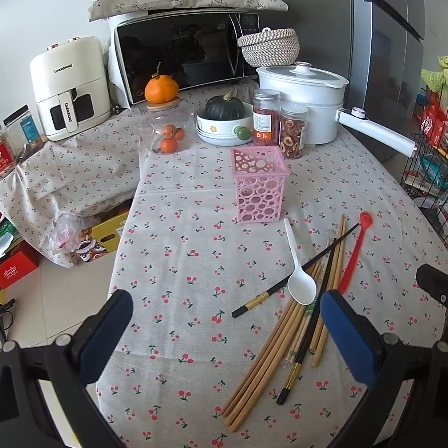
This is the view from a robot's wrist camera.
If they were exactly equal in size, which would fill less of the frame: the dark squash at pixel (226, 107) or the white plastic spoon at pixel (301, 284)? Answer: the dark squash
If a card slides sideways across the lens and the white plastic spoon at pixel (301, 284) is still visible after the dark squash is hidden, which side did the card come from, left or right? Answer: left
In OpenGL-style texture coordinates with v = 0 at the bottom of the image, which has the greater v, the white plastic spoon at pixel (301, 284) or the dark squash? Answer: the dark squash
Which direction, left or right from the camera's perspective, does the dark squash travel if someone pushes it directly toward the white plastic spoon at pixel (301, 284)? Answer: right
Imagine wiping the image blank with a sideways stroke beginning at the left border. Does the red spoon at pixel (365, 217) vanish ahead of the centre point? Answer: no
